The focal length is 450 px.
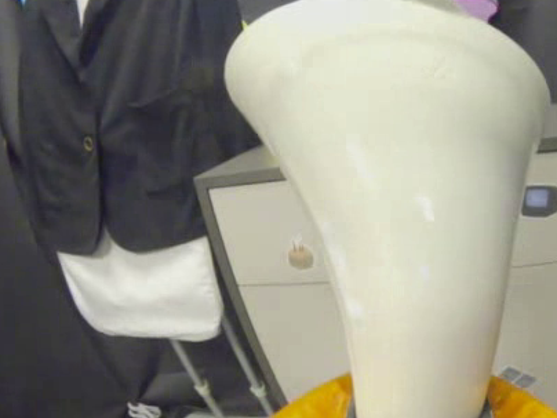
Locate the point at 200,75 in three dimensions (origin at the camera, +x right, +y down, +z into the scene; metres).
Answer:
(-0.122, -0.215, 0.625)

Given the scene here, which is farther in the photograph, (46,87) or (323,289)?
(46,87)

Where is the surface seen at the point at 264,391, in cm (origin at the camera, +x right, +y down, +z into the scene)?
(-5.3, 42.7, 87.7)

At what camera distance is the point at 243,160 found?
0.62 meters

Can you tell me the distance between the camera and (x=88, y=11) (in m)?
0.61

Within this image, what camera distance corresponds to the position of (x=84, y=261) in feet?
2.36

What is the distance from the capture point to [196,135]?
628 millimetres

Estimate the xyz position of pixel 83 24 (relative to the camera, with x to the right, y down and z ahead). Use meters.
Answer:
(-0.336, -0.319, 0.617)

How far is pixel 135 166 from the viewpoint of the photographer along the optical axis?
65.7cm

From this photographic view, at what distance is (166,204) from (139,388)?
1.27 metres

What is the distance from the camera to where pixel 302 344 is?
1.925 feet

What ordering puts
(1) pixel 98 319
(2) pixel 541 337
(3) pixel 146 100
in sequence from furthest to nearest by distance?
(1) pixel 98 319
(3) pixel 146 100
(2) pixel 541 337

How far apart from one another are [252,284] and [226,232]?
0.08 metres

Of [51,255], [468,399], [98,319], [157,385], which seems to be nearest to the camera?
[468,399]

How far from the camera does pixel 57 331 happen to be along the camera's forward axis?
133.9 cm

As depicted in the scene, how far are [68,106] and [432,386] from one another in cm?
73.1

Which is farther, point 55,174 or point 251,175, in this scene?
point 55,174

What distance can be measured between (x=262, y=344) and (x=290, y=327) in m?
0.06

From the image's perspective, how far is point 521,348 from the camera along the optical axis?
1.685 feet

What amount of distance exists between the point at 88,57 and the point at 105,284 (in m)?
0.41

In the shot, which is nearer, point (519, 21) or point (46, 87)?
point (46, 87)

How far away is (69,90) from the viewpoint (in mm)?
665

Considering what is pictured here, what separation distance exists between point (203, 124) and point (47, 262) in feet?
3.30
